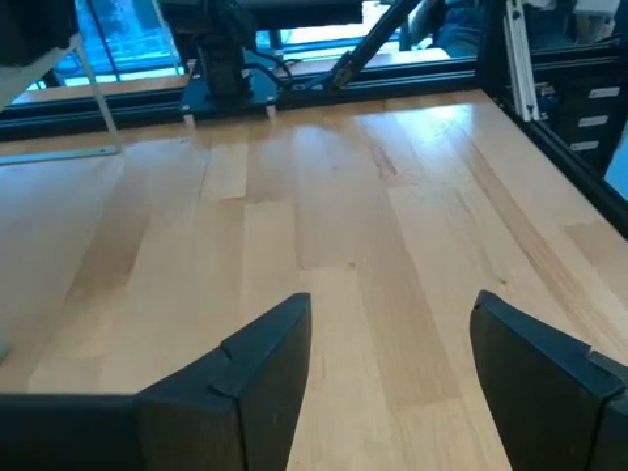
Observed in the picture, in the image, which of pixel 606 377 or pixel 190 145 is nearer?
pixel 606 377

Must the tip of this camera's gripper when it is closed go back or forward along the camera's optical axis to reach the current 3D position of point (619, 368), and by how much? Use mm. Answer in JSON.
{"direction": "back", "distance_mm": 45}

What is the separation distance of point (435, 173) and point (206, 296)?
0.263 meters

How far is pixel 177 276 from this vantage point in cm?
36.6

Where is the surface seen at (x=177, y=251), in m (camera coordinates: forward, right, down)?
(0.389, -0.121, 0.015)

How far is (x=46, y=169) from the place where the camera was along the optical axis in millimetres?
523

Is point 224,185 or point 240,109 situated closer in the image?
point 224,185

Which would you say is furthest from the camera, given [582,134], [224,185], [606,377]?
[582,134]

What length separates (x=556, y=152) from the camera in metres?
0.447

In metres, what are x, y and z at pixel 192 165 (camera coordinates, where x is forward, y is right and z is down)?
(0.499, -0.137, -0.080)

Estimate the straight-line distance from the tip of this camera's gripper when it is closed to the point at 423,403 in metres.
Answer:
0.179

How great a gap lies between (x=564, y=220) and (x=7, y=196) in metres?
0.573

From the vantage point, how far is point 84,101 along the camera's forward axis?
0.611m

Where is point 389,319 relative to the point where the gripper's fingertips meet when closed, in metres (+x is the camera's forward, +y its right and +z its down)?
(0.201, 0.036, 0.042)

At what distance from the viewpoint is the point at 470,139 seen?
1.616 feet

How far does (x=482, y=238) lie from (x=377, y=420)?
0.190m

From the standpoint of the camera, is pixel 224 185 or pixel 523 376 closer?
pixel 523 376

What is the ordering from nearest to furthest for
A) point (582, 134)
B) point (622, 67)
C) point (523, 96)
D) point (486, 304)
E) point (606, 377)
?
point (606, 377), point (486, 304), point (523, 96), point (622, 67), point (582, 134)

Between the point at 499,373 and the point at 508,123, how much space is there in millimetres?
504

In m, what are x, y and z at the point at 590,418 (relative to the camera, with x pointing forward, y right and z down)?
(0.057, 0.040, 0.026)

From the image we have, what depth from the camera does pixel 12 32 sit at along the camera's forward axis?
361mm

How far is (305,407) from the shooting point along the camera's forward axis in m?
0.266

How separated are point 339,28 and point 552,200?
0.620 m

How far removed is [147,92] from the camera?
2.046 feet

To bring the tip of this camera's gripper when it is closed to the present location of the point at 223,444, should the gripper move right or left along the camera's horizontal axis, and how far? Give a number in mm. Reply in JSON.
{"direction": "left", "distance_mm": 31}

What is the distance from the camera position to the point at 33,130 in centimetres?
58.4

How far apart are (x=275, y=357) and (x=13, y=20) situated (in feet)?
1.363
